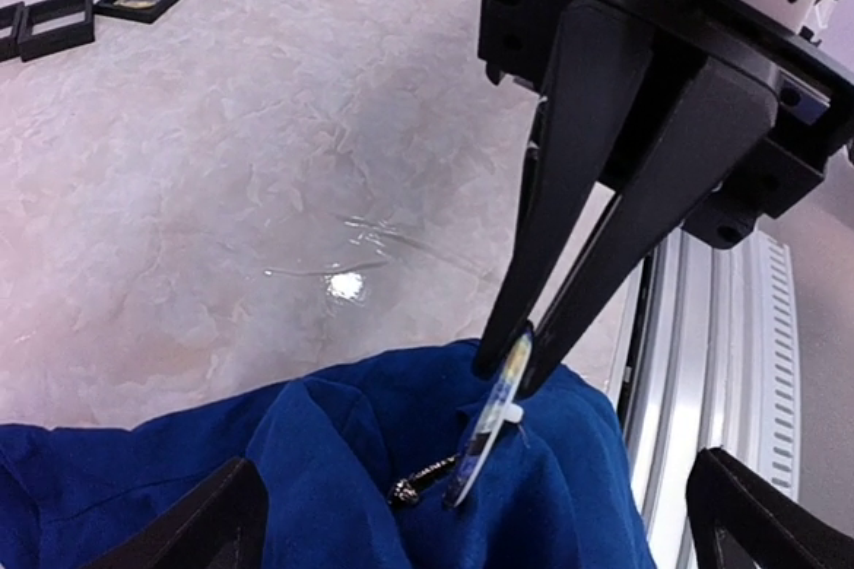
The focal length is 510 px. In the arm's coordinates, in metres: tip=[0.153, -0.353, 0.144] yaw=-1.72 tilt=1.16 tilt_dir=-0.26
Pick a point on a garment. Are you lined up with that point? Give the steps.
Garment: at (66, 493)
Spot straight below the gripper: (467, 491)
Offset right in the picture ≈ -0.139 m
Offset up in the picture ≈ -0.011 m
Picture right, in the arm's axes = (cos(yaw), sin(yaw)) = (cos(-1.72), sin(-1.72)) = (-0.149, -0.989)
Picture up, in the arm's axes = (-sin(yaw), cos(yaw)) = (0.989, -0.149)
Move = offset right × picture right + offset up × picture up = -0.139 × (-0.149, -0.989) + (-0.011) × (0.989, -0.149) = (0.010, 0.139) m
Goal = tip + move = (0.153, -0.353) + (0.010, 0.139) = (0.163, -0.214) m
Distance to move = √(0.010² + 0.139²) = 0.139 m
Lined up (within 0.02 m)? 0.139 ≥ 0.02, so no
